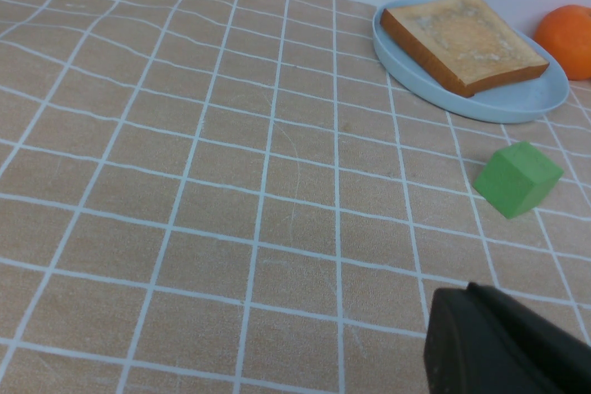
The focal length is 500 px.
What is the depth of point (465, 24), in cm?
47.7
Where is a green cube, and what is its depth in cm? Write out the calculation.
Position in the image: (517, 177)
Edges: (494, 207), (539, 151)
Span in the image = √((539 - 494)² + (207 - 151)²) = 72 px
Physical span ≈ 4.7 cm
Distance from the camera = focal length · physical span / span in the image = 500 · 4.7 / 72 = 32.6 cm
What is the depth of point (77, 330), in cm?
22.3
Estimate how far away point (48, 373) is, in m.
0.207
